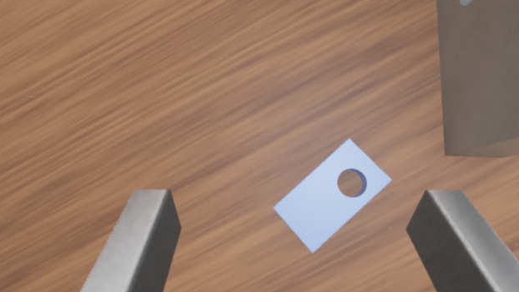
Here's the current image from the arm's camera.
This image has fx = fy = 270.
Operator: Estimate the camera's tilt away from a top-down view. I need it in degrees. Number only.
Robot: 12
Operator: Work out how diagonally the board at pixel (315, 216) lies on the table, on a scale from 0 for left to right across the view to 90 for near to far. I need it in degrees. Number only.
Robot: 42
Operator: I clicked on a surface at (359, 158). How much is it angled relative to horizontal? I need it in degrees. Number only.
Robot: 0
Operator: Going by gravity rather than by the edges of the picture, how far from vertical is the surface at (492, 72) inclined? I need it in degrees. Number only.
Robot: 0
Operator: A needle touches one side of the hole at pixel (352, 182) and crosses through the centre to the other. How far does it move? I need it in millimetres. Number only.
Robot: 18
